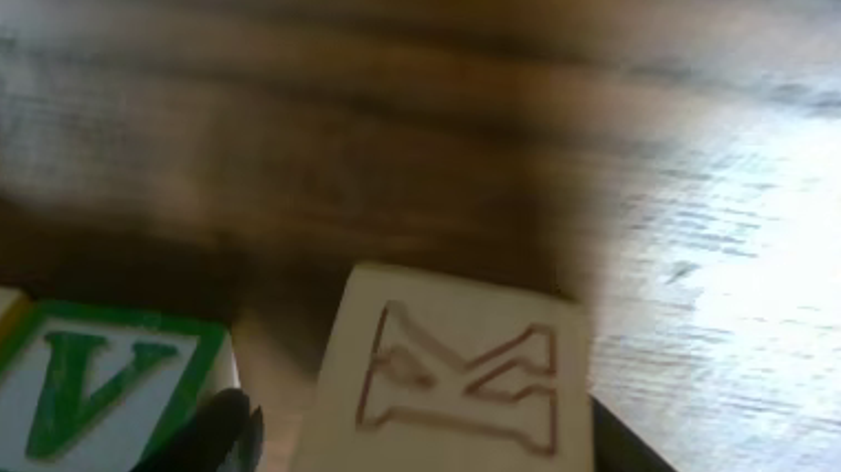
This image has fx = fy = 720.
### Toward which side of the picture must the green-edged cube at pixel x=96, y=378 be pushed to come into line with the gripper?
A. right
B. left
A

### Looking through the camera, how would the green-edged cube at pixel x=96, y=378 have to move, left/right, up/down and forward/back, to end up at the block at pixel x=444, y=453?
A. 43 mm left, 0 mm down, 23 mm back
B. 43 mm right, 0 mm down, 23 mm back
B

